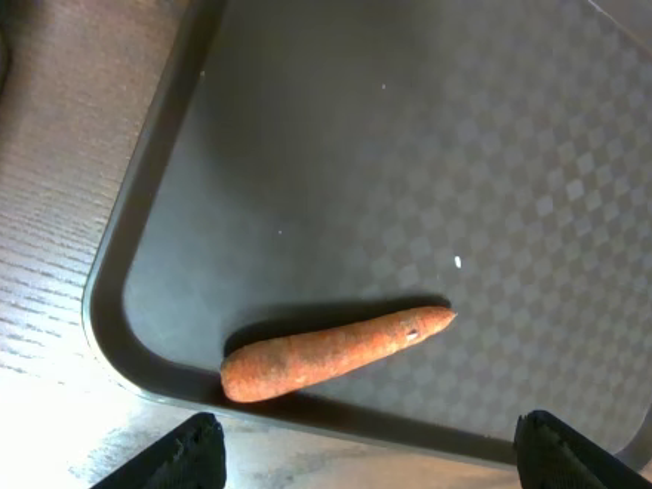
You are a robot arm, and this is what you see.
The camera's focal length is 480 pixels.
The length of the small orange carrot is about 13 cm.
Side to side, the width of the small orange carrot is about 2 cm.
